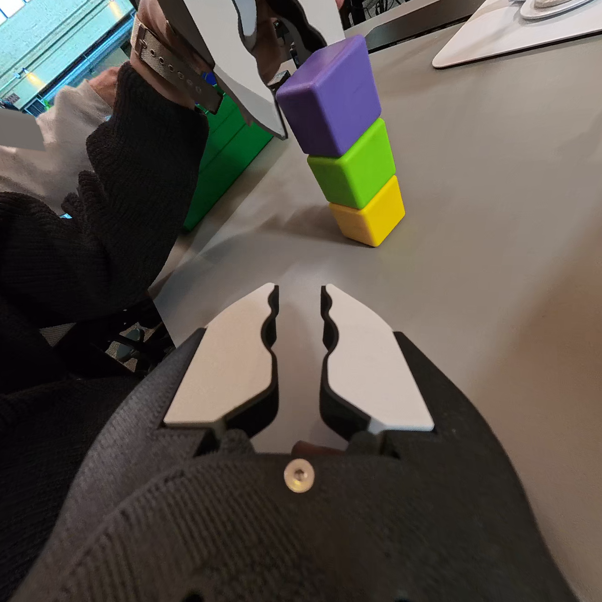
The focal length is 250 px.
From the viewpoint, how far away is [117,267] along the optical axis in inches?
11.69

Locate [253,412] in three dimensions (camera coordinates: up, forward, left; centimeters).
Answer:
(-3.1, 6.9, 1.3)

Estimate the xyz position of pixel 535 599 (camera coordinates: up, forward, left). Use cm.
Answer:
(-4.4, 3.7, -3.5)

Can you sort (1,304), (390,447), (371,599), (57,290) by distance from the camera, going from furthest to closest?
(57,290)
(1,304)
(390,447)
(371,599)

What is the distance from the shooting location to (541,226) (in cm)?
16.1

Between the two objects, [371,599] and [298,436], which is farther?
[298,436]

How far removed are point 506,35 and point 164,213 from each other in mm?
431

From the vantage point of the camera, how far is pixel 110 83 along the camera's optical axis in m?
0.46

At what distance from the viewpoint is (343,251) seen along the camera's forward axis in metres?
0.24

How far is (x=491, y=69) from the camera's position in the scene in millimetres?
269

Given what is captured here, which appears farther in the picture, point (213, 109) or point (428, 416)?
point (213, 109)

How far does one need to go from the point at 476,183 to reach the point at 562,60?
0.15m

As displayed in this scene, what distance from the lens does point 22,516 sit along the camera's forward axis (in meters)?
0.15

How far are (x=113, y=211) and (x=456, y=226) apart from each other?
13.11 inches

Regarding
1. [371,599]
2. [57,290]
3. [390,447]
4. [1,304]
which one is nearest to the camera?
[371,599]

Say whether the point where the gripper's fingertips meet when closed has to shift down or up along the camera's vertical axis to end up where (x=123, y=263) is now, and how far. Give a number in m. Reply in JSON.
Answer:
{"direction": "up", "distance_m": 0.037}

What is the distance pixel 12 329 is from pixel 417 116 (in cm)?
47.1

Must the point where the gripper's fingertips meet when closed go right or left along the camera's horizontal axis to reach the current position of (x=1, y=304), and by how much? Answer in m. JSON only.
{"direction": "left", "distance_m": 0.283}

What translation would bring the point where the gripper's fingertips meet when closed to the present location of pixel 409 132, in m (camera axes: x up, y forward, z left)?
(0.182, 0.137, -0.122)

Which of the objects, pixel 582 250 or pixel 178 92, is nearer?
pixel 582 250

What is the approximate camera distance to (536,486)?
10.7 cm

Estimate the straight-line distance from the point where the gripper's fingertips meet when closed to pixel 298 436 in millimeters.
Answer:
100

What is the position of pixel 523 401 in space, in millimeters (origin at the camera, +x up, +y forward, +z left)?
(-49, 123, -108)

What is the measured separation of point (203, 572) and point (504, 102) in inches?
14.21

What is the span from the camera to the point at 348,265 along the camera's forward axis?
225 mm

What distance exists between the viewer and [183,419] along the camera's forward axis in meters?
0.06

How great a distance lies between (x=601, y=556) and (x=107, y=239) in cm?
40.8
